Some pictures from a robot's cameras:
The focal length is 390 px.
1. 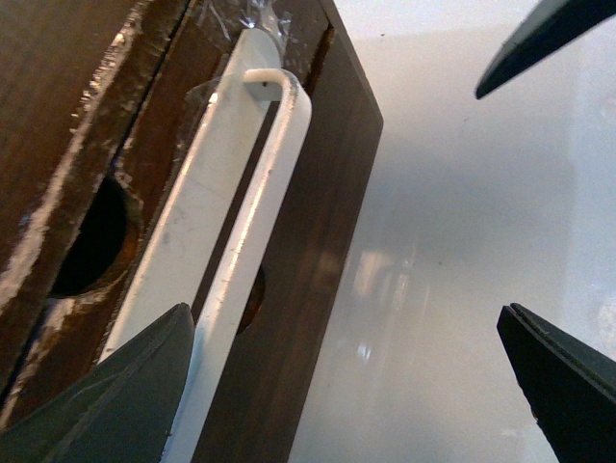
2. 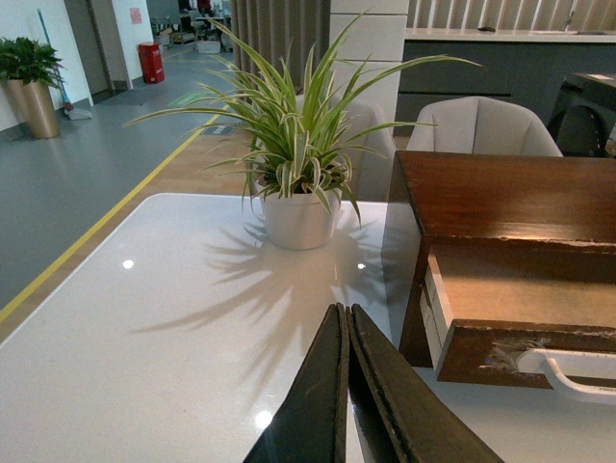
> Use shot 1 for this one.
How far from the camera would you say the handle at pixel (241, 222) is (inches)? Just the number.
5.1
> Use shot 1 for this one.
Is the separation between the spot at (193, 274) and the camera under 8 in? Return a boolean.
True
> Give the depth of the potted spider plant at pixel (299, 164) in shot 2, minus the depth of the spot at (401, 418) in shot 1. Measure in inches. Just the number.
11.2
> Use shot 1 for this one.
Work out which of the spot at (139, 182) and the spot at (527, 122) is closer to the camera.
spot at (139, 182)
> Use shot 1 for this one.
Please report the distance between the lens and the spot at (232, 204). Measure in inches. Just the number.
6.1
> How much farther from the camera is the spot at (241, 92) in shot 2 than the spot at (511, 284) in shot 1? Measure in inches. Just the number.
16.0
